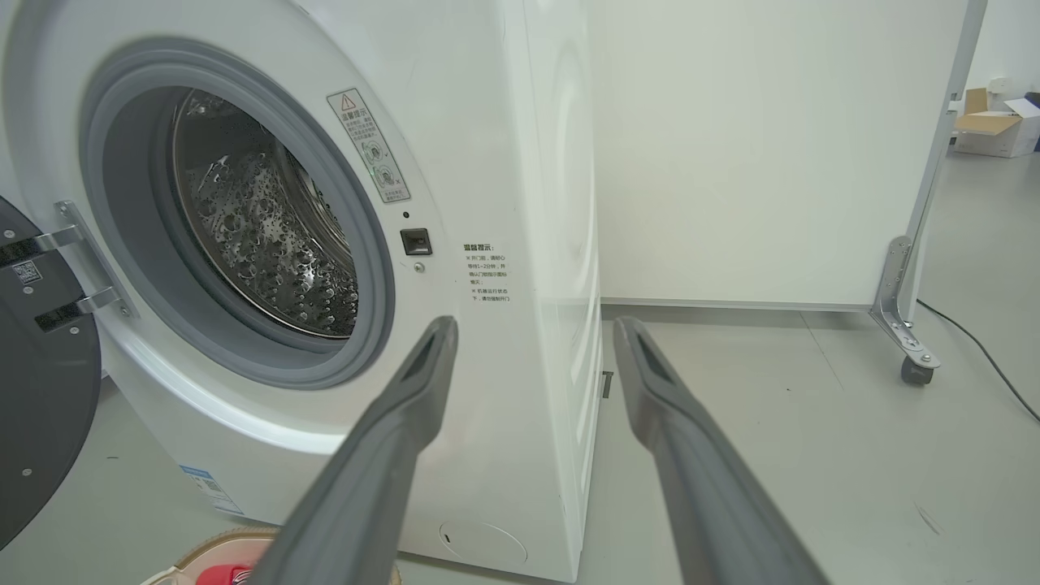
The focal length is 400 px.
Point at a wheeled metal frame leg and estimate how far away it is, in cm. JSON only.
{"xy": [922, 362], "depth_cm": 72.0}
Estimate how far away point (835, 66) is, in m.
0.680
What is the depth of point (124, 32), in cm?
29.0
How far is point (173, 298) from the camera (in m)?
0.454
